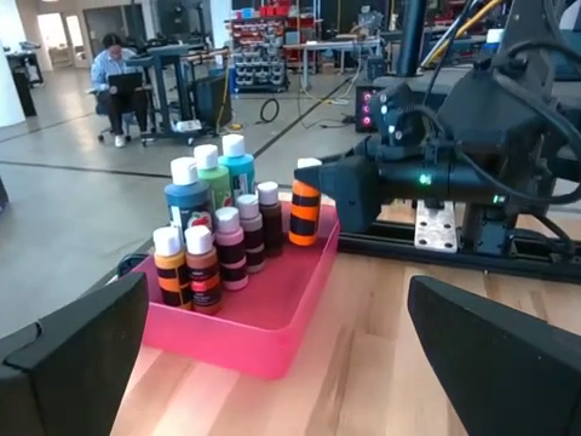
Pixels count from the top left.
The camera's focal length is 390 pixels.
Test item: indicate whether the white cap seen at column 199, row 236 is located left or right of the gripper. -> left
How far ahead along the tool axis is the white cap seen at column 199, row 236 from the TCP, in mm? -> 283
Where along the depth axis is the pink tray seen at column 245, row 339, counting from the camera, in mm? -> 336
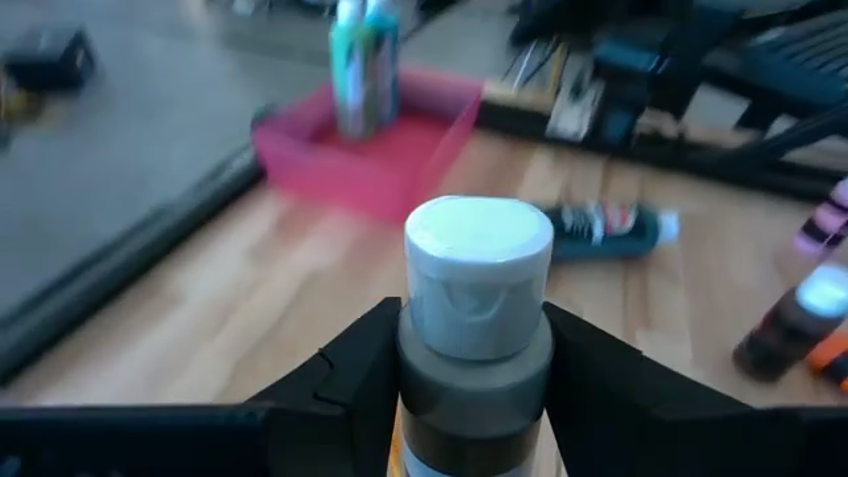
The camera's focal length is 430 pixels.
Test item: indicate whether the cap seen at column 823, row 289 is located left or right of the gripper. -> right
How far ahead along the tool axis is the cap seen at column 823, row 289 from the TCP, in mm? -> 149
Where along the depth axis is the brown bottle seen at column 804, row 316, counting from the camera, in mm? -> 280
